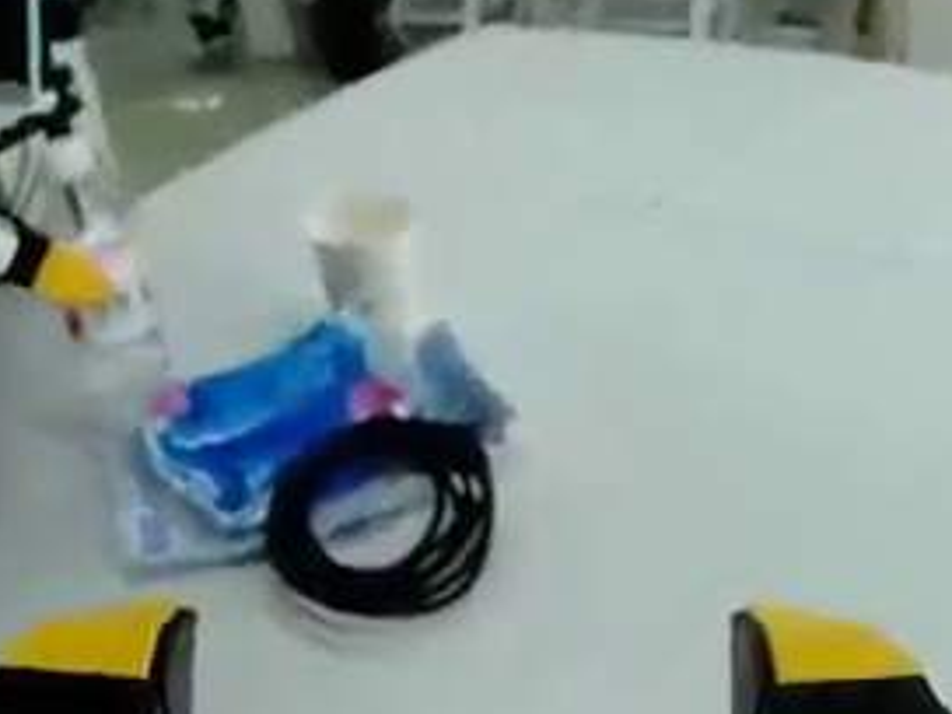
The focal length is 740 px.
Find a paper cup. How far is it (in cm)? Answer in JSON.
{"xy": [358, 232], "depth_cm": 47.1}
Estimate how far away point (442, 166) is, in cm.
73.2
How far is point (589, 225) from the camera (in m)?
0.589
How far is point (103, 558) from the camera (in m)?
0.336
